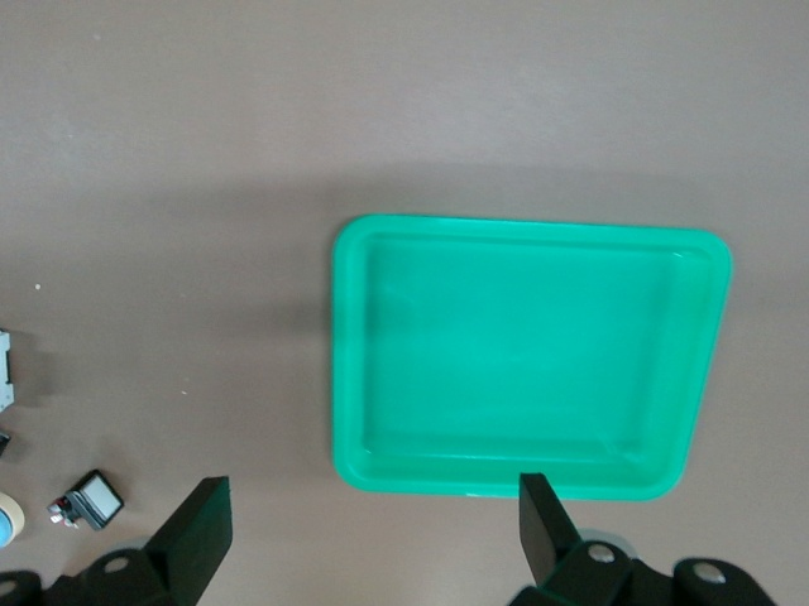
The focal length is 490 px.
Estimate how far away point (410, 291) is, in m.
0.438
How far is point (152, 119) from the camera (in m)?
0.396
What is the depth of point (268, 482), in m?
0.495
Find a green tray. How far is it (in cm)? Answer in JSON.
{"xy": [507, 347], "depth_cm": 45.4}
